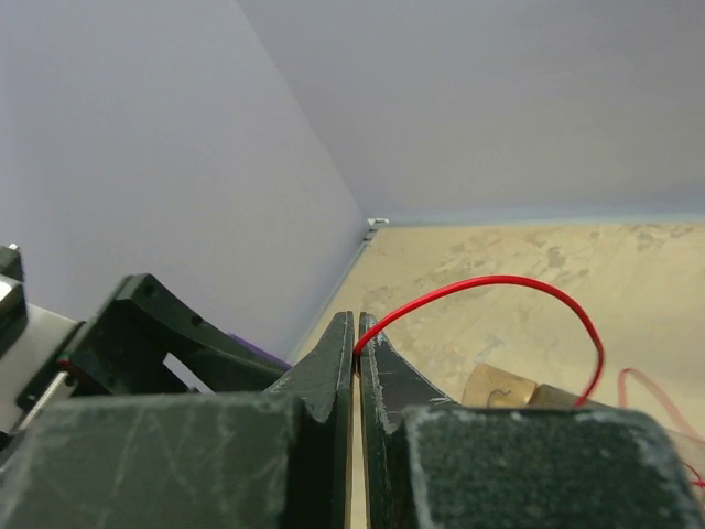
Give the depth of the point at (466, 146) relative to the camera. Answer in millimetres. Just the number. 748
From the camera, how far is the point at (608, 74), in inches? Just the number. 22.0
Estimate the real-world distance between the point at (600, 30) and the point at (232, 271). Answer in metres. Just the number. 0.650
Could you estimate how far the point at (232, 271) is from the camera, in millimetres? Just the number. 771
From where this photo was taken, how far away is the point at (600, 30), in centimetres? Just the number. 52.9
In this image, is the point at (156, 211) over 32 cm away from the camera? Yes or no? yes
